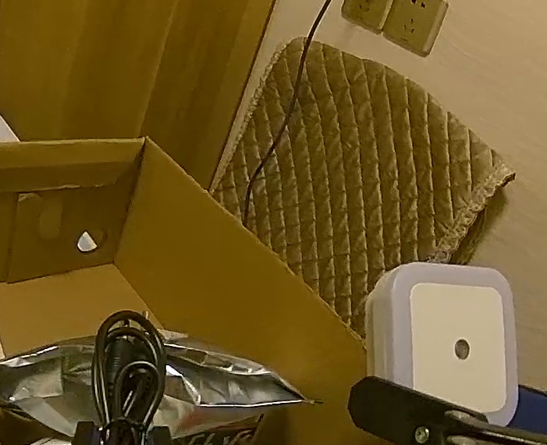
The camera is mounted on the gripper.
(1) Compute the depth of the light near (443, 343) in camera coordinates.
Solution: 8.2 inches.
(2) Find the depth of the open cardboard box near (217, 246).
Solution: 16.2 inches.
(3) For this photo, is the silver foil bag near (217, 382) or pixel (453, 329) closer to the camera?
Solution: Pixel (453, 329).
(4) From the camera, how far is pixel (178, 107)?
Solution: 37.6 inches.
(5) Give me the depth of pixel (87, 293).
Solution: 18.5 inches.
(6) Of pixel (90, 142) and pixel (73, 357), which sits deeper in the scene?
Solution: Pixel (90, 142).
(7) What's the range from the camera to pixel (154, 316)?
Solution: 18.8 inches.
